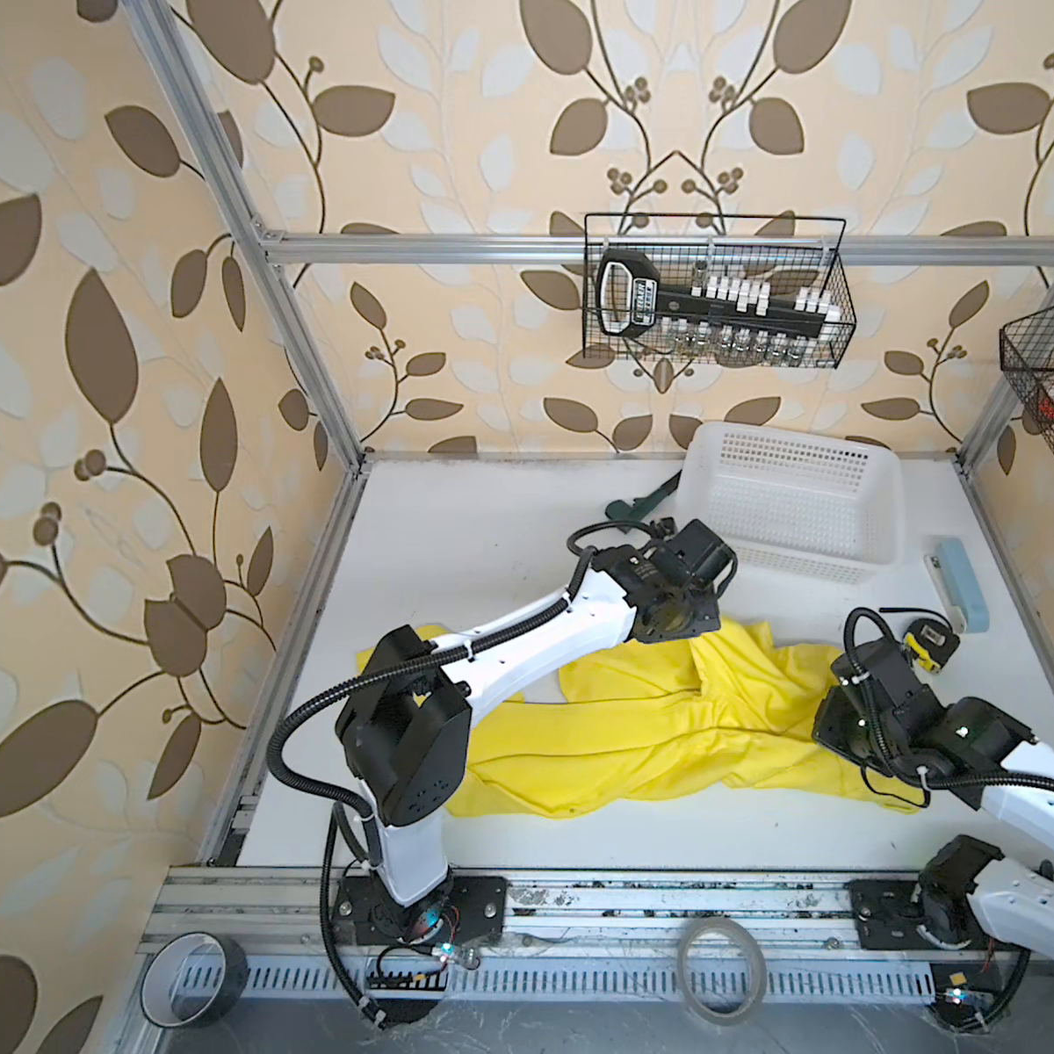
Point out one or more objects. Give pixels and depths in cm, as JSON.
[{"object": "clear tape roll", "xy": [755, 956], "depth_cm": 69.4}, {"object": "aluminium base rail", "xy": [279, 933], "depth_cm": 75.0}, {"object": "black tool in basket", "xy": [631, 294], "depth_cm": 86.2}, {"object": "black tape roll", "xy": [194, 978], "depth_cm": 71.9}]
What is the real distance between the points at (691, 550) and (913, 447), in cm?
79.6
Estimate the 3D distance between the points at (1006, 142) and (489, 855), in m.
1.133
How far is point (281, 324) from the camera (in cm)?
101.1
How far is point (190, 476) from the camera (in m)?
0.824
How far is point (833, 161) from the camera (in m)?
0.861
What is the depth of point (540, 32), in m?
0.754
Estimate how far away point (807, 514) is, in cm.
113.9
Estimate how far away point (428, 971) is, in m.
0.733
